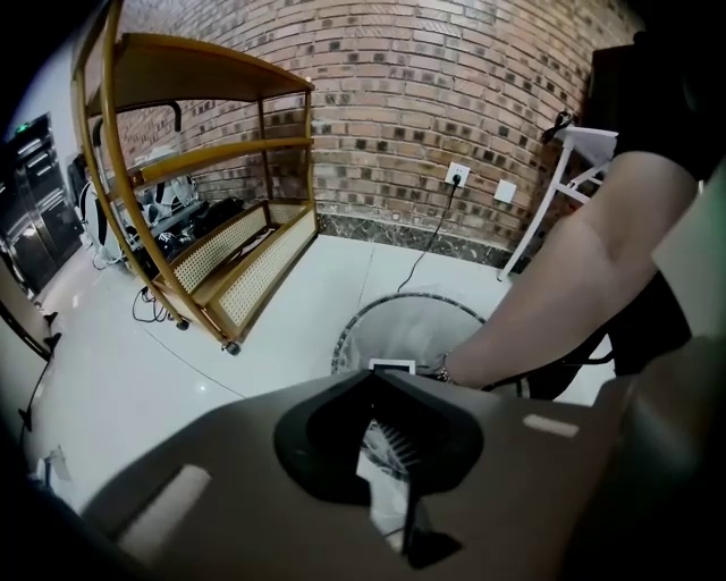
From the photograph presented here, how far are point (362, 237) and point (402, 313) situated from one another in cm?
66.5

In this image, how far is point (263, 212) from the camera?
73.7 cm

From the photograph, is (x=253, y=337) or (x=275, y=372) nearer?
(x=275, y=372)

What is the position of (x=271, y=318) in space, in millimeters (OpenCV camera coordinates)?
(-293, 94, 481)

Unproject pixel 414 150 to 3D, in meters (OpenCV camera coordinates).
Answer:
(0.185, -0.539, 0.553)

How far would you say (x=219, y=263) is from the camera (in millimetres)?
543

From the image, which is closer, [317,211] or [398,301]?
[398,301]

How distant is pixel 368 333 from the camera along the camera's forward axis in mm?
230

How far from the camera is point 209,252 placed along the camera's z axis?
0.486 m

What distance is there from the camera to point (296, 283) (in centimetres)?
59.8

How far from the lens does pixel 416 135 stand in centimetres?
51.2

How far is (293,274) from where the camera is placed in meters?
0.630

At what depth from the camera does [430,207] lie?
2.298 ft

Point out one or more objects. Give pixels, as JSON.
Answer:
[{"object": "bag", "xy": [415, 335]}]

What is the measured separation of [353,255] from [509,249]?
822 mm

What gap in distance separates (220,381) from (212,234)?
19.67 inches

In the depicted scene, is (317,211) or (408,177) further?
(317,211)

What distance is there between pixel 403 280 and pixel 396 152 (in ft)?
1.700
